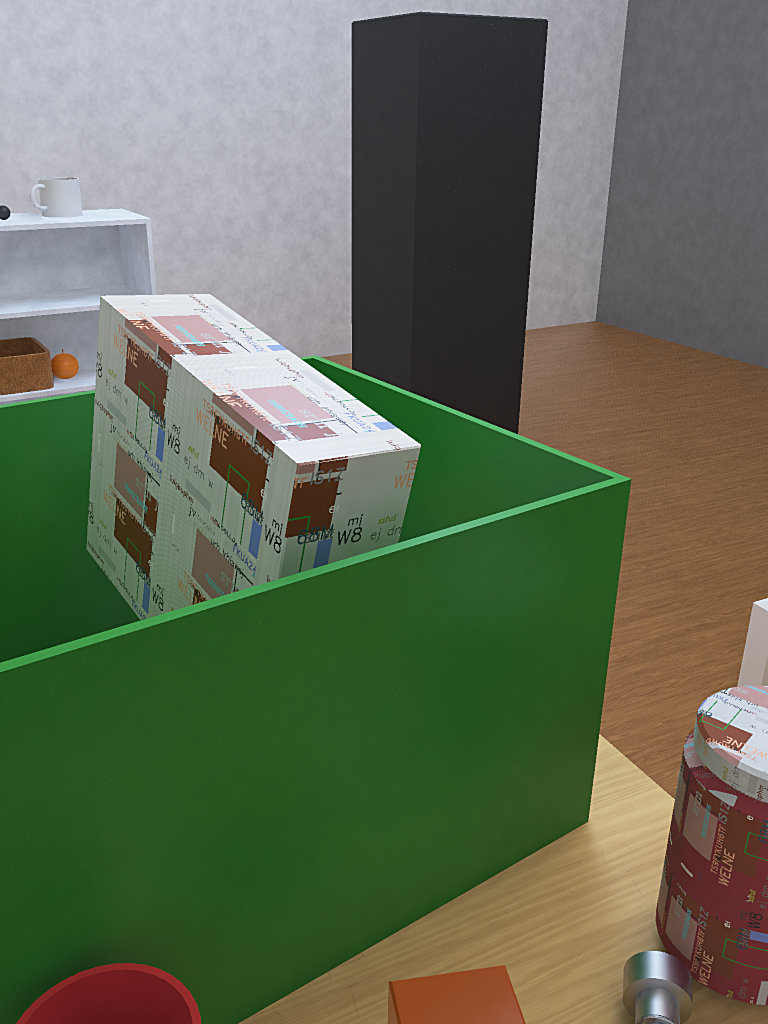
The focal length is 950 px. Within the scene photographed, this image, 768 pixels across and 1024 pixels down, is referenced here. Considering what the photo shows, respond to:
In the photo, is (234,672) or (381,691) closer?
(234,672)

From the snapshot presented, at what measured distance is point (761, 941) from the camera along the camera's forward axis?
1.417ft

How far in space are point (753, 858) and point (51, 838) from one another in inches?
11.58

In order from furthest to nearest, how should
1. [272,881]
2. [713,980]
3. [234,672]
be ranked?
[713,980]
[272,881]
[234,672]

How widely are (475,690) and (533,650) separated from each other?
3.9 cm

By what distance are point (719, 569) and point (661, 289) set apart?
274.7 centimetres

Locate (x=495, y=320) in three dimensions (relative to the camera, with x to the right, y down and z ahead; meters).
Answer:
(0.291, -0.499, 2.474)

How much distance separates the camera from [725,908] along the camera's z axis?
43.4 centimetres

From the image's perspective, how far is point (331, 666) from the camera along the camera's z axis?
400mm

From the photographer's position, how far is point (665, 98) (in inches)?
181.46

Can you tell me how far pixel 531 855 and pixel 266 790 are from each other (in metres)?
0.209

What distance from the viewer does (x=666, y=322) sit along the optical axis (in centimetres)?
487.9

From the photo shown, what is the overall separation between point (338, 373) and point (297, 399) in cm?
22.4

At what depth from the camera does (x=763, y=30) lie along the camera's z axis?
409.5cm

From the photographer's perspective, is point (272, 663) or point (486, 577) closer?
point (272, 663)

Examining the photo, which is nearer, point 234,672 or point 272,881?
point 234,672

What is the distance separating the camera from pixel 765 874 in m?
0.418

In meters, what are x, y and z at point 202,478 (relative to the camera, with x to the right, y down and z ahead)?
(-0.088, -0.016, 0.462)

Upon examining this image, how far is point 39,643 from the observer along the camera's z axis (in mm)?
641

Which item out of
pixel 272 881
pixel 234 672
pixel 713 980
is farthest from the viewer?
pixel 713 980

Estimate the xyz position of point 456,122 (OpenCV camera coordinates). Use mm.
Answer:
(170, -912, 2224)

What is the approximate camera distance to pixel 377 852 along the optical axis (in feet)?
1.506

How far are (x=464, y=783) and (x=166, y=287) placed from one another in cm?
379.8
